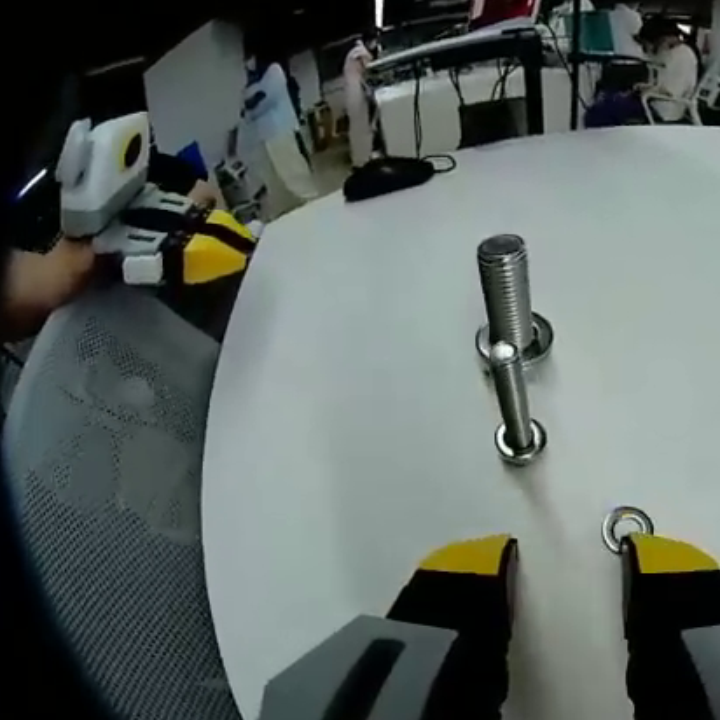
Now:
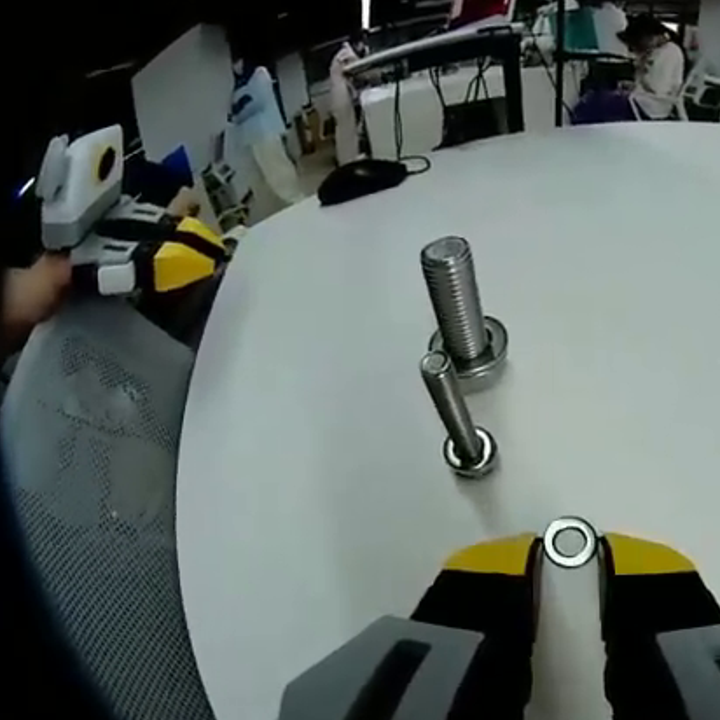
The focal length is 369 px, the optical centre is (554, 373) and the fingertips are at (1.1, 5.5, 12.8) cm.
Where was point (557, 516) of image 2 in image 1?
[612, 507]
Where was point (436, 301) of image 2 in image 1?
[488, 296]
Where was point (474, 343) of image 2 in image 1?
[522, 338]
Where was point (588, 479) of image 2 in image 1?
[631, 469]
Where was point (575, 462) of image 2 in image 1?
[619, 453]
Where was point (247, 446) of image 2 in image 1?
[277, 437]
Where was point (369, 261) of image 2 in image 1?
[401, 257]
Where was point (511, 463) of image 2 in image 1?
[557, 453]
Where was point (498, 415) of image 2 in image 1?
[542, 406]
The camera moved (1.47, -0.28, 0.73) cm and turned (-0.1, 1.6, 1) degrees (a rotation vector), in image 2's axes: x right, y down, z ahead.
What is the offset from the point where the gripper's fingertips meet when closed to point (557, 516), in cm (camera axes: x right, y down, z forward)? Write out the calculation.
In image 1: (612, 507)
Lens distortion: too large to triangulate
Depth by eye ≈ 12.7 cm
Right of the camera ≈ 0.1 cm
Down from the camera ≈ 5.2 cm
Offset = (right, down, depth) − fingertips = (0.1, 5.2, 12.7) − (1.1, 5.5, 12.8) = (-1.0, -0.3, -0.1) cm
Between the fingers? yes
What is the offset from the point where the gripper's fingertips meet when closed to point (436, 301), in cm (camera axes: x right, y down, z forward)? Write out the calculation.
In image 1: (488, 296)
Lens distortion: too large to triangulate
Depth by eye ≈ 13.3 cm
Right of the camera ≈ -4.5 cm
Down from the camera ≈ -2.7 cm
Offset = (right, down, depth) − fingertips = (-4.5, -2.7, 13.3) − (1.1, 5.5, 12.8) = (-5.6, -8.2, 0.5) cm
Between the fingers? no
